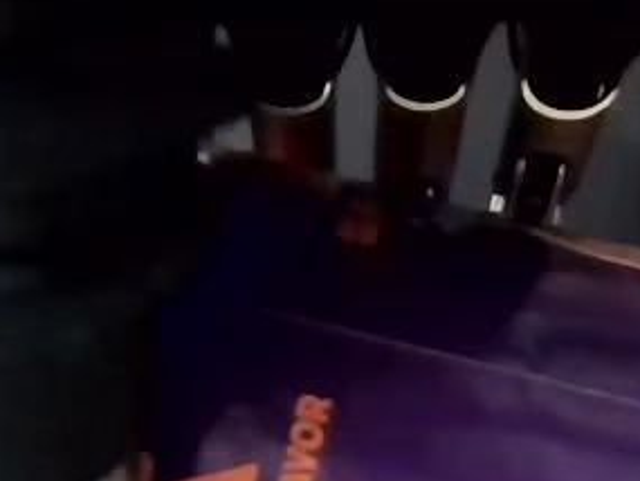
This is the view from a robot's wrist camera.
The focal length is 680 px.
Operator: Camera distance of the purple can at column 600, row 457?
Robot: Approx. 77 millimetres
Operator: How far is the point at column 333, row 421 to the purple can at column 600, row 457?
Robot: Approx. 31 millimetres
Operator: How far from the camera would you say the point at column 591, row 248 is?
Robot: Approx. 94 millimetres
Operator: From the camera, how far is the point at column 344, row 192?
Robot: Approx. 97 millimetres
Operator: need distance the point at column 470, row 225 to the point at column 591, row 248
Robot: Approx. 16 millimetres
Operator: How far away from the viewer does the point at column 135, row 450 sit?
Robot: Approx. 64 millimetres
